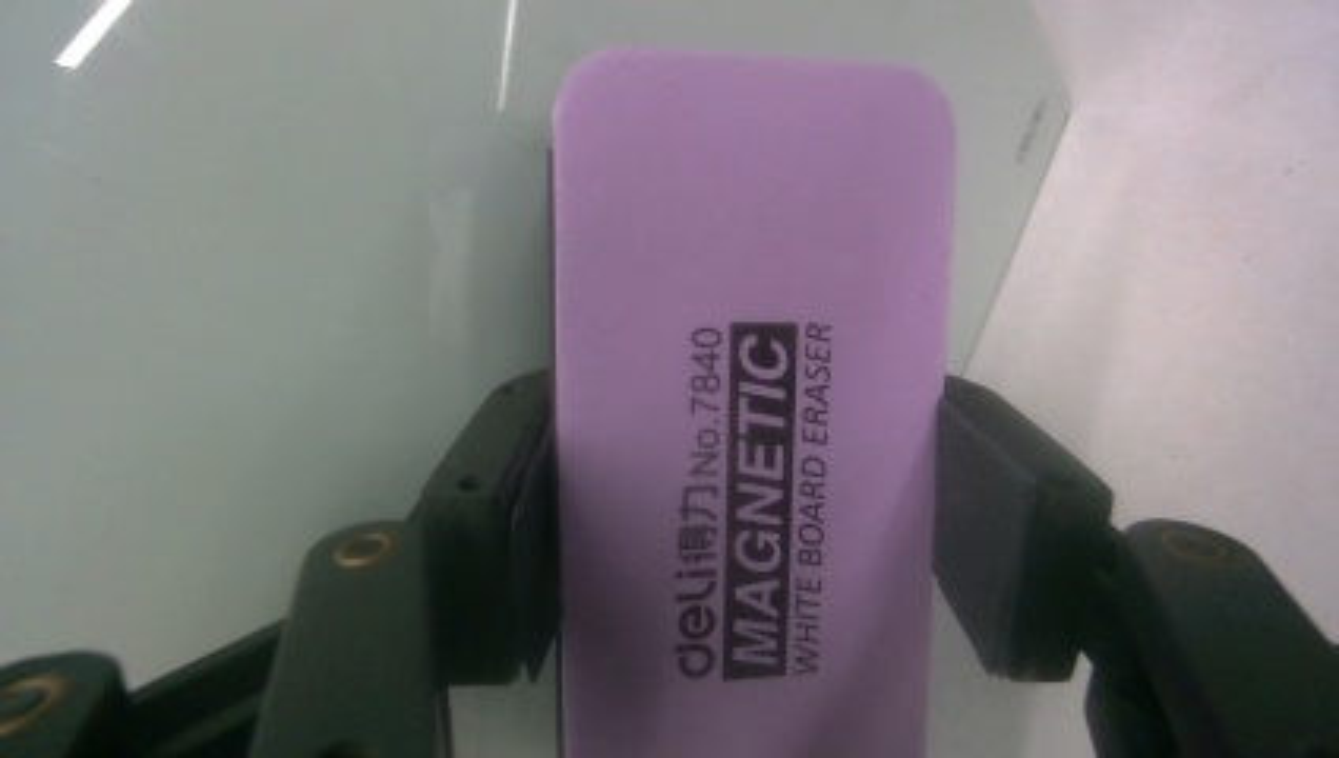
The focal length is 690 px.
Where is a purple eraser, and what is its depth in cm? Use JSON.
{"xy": [756, 168], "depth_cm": 7.8}
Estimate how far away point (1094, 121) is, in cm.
20.0
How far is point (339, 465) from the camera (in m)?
0.111
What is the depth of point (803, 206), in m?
0.079
